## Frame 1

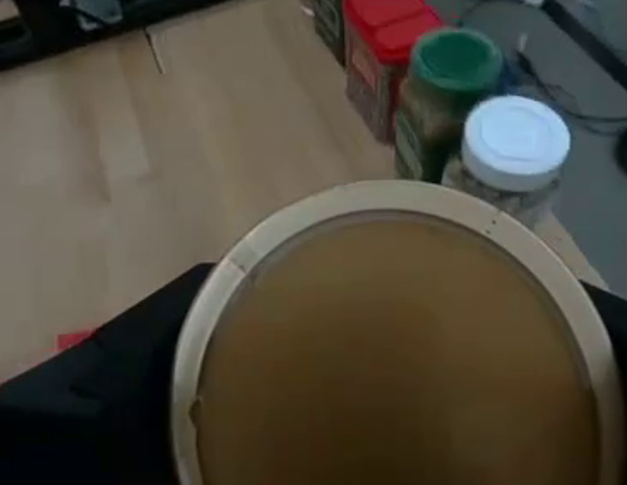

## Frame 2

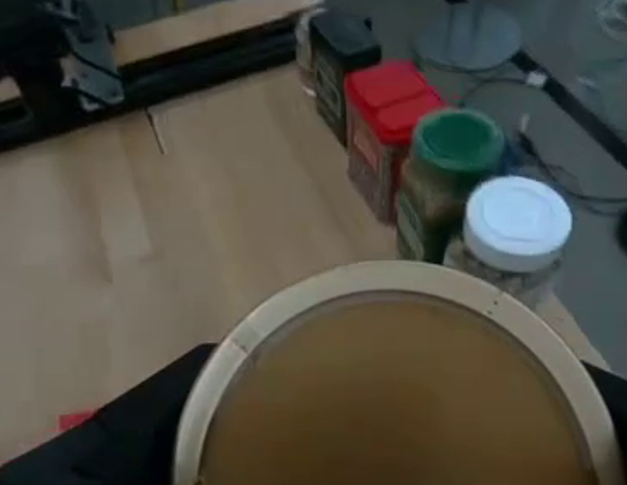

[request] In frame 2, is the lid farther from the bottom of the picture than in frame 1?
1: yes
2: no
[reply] 2
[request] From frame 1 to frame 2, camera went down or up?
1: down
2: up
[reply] 2
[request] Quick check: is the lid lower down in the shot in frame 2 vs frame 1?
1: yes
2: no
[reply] 1
